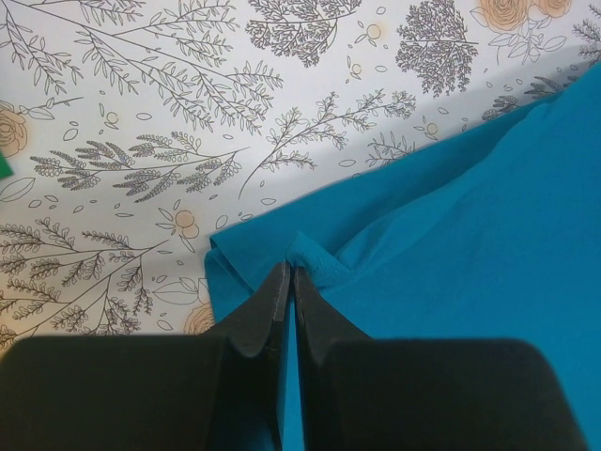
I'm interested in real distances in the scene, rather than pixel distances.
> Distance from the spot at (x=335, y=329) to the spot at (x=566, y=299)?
Straight line: 0.284 m.
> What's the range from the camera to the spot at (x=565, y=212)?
Close to 0.271 m.
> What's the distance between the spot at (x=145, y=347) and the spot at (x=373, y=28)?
About 0.245 m apart.
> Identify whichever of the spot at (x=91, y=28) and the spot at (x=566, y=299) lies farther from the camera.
The spot at (x=566, y=299), by depth.
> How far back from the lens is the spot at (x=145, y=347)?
The camera is 0.032 m from the spot at (x=145, y=347).
